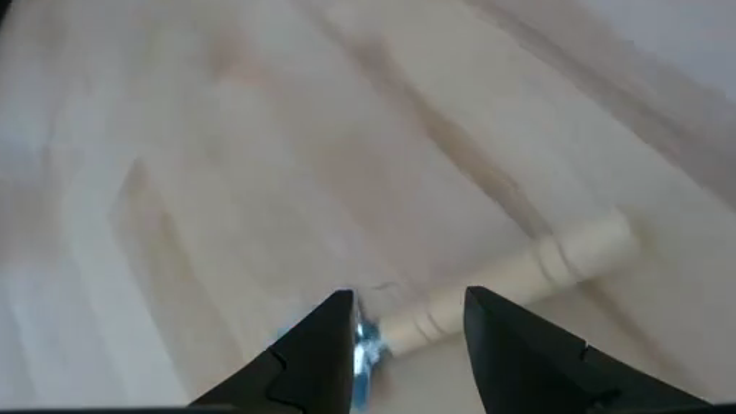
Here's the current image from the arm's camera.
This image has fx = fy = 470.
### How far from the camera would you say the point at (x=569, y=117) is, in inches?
6.7 inches

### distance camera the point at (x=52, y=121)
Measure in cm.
37.4 centimetres

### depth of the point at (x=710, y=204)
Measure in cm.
14.4 centimetres

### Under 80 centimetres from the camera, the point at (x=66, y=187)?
yes

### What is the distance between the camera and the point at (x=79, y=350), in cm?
30.4 centimetres

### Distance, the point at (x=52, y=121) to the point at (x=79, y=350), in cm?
19.0 centimetres

